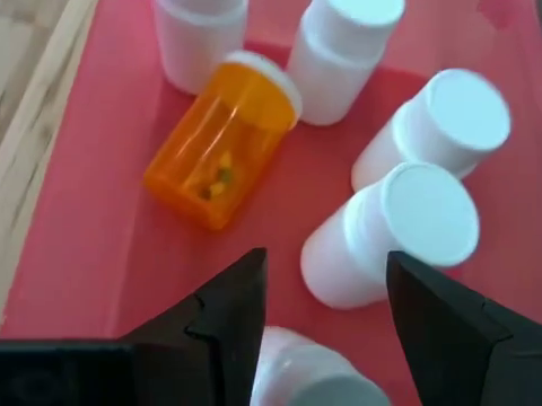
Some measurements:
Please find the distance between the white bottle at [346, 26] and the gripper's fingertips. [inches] approx 3.7 inches
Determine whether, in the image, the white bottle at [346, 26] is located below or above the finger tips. In the image, the white bottle at [346, 26] is above the finger tips.
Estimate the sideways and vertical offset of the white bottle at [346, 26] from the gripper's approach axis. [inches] Move 0.3 inches to the right and 2.9 inches up.
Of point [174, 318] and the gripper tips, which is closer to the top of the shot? The gripper tips are closer to the top edge than point [174, 318].
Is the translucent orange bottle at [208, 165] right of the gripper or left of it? Left!
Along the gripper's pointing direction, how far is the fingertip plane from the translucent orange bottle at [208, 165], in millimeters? Around 48 millimeters to go.
